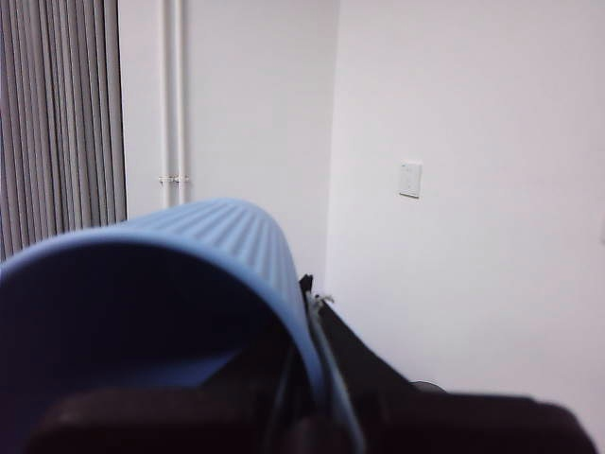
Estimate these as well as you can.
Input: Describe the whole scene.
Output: A light blue, ribbed, hollow object fills the lower left of the view, close to the camera, with dark, blurry gripper parts below it. Behind it are plain white walls meeting at a corner, with two white vertical pipes, a grey curtain on the left and a small white plate on the right wall.
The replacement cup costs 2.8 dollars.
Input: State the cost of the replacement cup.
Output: The replacement cup costs 2.8 dollars.
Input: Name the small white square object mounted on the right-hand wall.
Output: A wall switch plate
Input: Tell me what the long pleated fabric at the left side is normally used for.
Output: It is normally used to cover a window and block light or give privacy.
Input: Estimate how far from the lens pixel [418, 235] is. Roughly is fine.
Output: 112 centimetres
